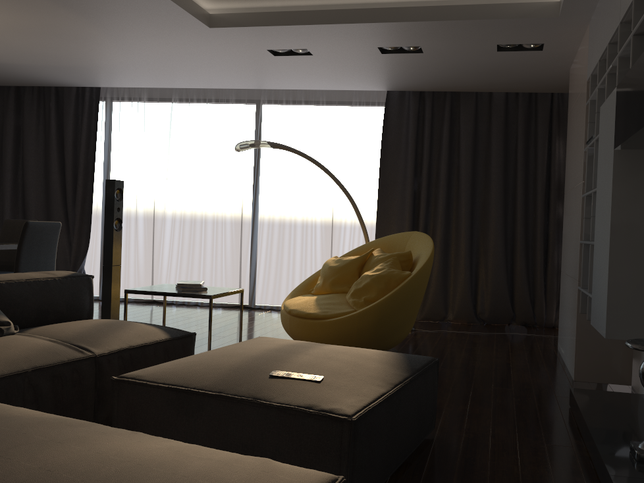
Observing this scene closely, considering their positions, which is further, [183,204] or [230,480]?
[183,204]

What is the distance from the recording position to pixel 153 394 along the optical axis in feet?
7.49

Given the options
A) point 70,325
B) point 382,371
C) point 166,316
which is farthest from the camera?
point 166,316

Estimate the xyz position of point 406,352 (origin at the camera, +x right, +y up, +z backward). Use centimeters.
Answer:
(70, -92, -475)

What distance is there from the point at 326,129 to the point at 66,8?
3.12 m

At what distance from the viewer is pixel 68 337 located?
2916 millimetres

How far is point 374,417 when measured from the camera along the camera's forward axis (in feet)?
6.77

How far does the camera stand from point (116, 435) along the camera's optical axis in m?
1.67

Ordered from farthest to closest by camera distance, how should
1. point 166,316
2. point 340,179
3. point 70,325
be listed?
point 340,179 → point 166,316 → point 70,325

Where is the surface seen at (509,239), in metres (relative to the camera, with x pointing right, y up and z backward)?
(2.06, 0.02, -6.17)

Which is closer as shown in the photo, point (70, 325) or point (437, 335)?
point (70, 325)

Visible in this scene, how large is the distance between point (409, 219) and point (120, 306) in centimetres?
350

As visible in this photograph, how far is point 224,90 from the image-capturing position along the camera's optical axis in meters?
7.07

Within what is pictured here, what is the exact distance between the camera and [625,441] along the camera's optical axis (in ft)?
8.01

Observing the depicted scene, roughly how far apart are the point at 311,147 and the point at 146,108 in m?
2.09

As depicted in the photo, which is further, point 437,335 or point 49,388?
point 437,335

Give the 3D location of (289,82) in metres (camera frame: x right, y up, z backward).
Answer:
(-0.33, 1.65, -6.09)

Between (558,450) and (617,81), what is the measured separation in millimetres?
1836

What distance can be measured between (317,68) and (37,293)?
3210 millimetres

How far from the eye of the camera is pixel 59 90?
7336mm

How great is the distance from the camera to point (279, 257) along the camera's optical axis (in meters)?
6.96

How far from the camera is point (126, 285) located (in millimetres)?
7350

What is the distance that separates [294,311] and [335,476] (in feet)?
9.87
